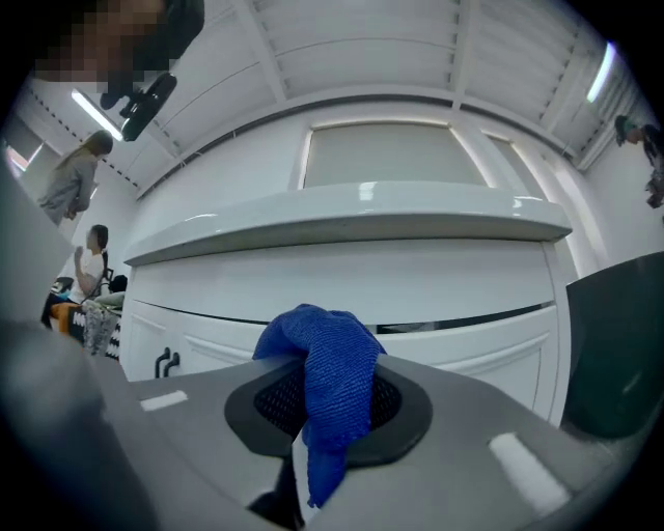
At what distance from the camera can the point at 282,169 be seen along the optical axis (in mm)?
973

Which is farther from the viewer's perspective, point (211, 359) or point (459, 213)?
point (211, 359)

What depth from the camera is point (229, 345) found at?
15.8 cm

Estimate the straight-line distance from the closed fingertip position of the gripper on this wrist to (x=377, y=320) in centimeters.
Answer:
6.3

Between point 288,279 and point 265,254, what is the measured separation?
4.9cm

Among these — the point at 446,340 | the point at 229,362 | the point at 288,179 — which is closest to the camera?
the point at 446,340

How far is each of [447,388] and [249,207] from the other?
0.739ft

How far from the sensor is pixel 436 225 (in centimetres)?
13.8

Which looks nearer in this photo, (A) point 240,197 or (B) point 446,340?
(B) point 446,340

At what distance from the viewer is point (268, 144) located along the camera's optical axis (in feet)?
3.806

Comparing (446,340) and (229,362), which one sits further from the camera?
(229,362)

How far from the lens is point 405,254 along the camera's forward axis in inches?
6.27

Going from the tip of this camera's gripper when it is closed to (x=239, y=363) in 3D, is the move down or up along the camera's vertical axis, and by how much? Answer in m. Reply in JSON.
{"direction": "down", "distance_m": 0.058}

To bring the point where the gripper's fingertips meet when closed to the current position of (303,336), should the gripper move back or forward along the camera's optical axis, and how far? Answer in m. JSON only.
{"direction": "back", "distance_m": 0.026}

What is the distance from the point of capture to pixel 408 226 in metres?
0.143

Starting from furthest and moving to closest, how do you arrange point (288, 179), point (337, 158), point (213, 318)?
point (337, 158), point (288, 179), point (213, 318)

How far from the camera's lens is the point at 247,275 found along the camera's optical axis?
0.183 m

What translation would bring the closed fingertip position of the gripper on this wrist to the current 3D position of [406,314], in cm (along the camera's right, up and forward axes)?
(7.9, 0.8, 3.4)

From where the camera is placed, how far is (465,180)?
875 millimetres

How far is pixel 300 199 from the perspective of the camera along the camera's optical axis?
0.156 metres

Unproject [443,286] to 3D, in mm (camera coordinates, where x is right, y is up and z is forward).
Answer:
(116, -20, 141)

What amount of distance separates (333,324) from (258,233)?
13.4cm

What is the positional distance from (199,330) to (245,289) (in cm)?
9.7

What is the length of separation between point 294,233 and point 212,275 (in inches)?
5.65

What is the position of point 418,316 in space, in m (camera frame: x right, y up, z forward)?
(0.085, -0.048, 0.137)

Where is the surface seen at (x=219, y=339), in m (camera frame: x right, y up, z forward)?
(-0.141, -0.090, 0.162)

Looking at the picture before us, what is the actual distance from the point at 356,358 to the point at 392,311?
0.281 feet
